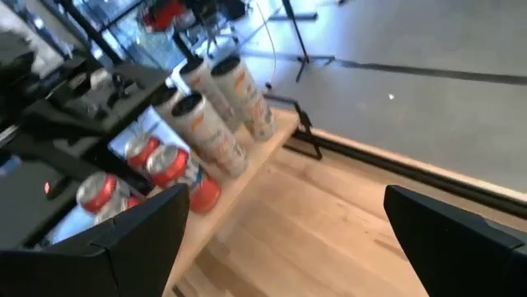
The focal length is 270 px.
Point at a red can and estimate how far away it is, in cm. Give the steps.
Location: (143, 143)
Edges: (130, 165), (149, 133)
Size in the image = √((149 - 130)² + (165 - 133)²) = 37 px
True size ≈ 6.1 cm
Distance = focal length · true size / size in the image = 270 · 6.1 / 37 = 44.5 cm
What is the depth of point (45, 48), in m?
2.253
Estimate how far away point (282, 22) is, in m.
3.308
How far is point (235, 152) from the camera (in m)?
0.451
